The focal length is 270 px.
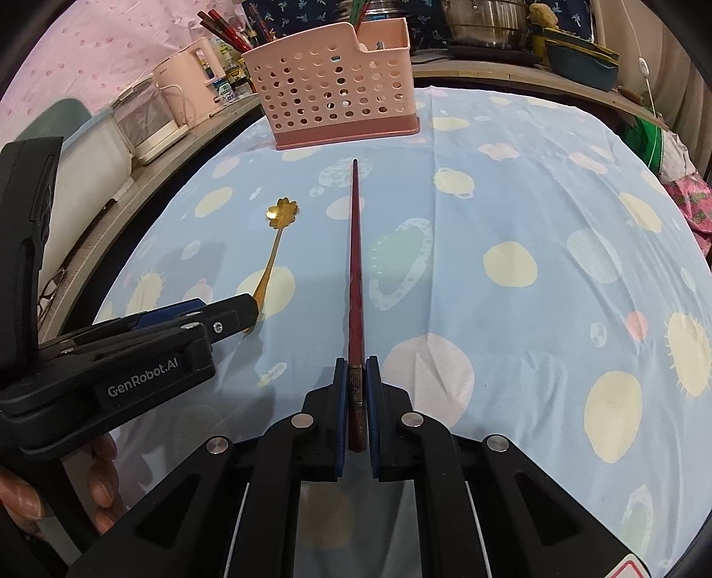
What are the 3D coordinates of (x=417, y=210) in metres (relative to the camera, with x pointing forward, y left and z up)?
(0.185, -0.042, 0.062)

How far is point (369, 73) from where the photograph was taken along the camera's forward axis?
214mm

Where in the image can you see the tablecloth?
(534, 222)

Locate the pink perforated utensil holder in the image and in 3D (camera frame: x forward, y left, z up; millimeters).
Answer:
(334, 102), at (248, 26, 217)

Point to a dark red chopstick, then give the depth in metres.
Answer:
(356, 276), 0.158 metres

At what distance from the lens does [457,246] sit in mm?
160

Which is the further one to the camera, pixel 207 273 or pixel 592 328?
pixel 207 273

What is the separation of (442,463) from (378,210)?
0.563 ft

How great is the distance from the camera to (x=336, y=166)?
0.24 meters

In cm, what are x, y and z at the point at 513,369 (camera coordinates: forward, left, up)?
(11.2, -7.3, -3.3)

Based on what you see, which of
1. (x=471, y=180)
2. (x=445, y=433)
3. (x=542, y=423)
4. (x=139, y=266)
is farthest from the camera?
(x=139, y=266)

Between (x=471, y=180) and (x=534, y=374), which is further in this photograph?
(x=471, y=180)

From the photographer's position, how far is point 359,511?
0.09 m

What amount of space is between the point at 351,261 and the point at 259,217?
0.12 meters

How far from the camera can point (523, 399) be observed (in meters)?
0.10

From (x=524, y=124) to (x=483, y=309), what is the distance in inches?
11.69

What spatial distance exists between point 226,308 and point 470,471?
0.13m

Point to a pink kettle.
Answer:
(192, 84)

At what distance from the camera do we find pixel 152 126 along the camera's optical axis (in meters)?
0.42

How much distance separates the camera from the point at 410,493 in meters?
0.09

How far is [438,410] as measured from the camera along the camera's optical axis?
0.366ft
